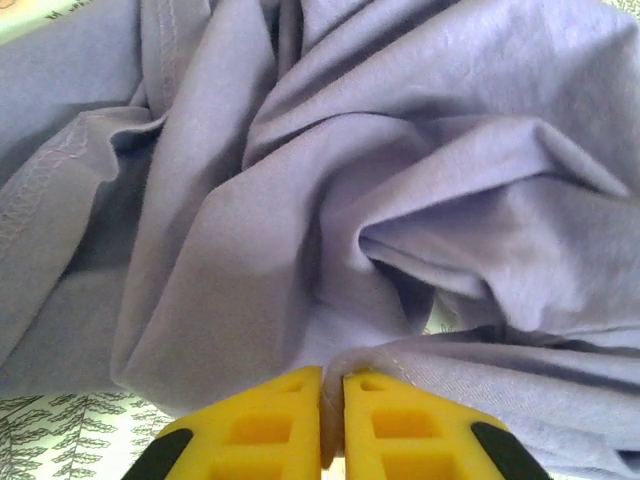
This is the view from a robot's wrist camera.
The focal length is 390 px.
Measure how far the cloth near <250, 185> is from the gripper's fingertips.
0.057 m, roughly.
